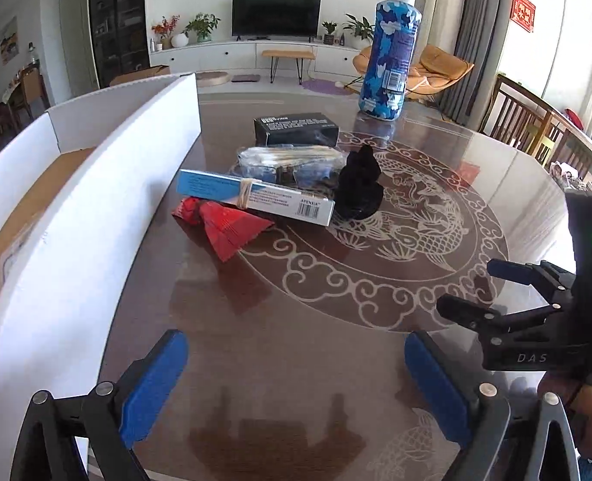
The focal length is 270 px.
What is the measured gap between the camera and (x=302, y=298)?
8.04 inches

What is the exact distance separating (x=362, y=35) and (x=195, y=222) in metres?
2.86

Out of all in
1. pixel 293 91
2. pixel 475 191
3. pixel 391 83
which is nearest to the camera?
pixel 475 191

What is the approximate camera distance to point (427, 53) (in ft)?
5.62

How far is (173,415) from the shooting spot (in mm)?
134

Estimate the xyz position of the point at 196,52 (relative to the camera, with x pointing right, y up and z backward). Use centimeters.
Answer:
(-103.7, 201.1, -215.3)

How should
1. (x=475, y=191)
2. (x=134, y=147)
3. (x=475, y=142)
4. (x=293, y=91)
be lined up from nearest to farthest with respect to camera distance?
(x=134, y=147) → (x=475, y=191) → (x=475, y=142) → (x=293, y=91)

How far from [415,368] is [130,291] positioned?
8.48 inches

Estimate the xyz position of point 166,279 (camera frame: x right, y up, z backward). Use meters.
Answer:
(-0.109, -0.032, -0.204)

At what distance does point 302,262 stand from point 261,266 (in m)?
0.04

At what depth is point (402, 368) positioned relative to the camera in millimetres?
169

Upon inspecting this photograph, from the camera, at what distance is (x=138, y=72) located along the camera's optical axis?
1938 millimetres

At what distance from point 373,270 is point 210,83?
8.456 ft

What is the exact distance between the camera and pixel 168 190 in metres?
0.28

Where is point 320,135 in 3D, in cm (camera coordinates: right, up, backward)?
(3.3, 14.3, -34.1)

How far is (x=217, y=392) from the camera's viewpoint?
0.492ft

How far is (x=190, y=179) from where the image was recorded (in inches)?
8.81

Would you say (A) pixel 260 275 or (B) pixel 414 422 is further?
(A) pixel 260 275

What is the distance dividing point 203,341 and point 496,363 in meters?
0.20

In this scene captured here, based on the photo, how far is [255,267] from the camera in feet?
0.72

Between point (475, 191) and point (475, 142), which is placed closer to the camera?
point (475, 191)

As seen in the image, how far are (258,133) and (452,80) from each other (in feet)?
6.98
